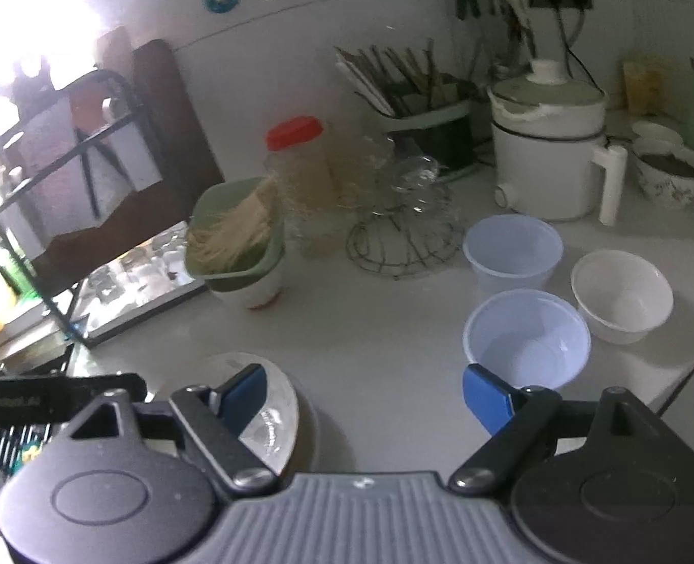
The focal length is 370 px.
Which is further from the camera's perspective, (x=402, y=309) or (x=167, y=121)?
(x=167, y=121)

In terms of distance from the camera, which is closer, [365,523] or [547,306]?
[365,523]

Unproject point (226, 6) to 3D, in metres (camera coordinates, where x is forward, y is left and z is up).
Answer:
(0.447, 0.196, 0.430)

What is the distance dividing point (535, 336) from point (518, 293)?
5.3 cm

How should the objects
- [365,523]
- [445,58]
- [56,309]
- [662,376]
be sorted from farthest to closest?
[445,58] > [56,309] > [662,376] > [365,523]

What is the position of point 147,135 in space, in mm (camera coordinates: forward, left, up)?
(406, 260, 187)

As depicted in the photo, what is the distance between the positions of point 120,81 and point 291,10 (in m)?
0.29

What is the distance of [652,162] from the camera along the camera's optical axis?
448 millimetres

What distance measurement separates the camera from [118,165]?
42.1cm

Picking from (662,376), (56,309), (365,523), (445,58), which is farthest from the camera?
(445,58)

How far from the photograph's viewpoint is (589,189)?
431mm

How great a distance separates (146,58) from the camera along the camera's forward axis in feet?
1.44

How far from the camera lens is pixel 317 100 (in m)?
0.58

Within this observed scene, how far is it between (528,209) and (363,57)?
1.077 feet

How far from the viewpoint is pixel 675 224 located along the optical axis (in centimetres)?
40.0

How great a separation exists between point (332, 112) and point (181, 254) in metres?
0.35

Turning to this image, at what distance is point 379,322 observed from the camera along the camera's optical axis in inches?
16.83

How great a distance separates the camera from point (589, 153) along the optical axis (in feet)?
1.27

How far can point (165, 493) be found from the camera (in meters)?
0.05

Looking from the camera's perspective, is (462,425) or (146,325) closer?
(462,425)

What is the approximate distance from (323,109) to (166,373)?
1.592 ft

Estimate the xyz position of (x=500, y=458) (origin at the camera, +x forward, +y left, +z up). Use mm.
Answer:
(59, -28, -33)

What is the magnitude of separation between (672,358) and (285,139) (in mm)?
587
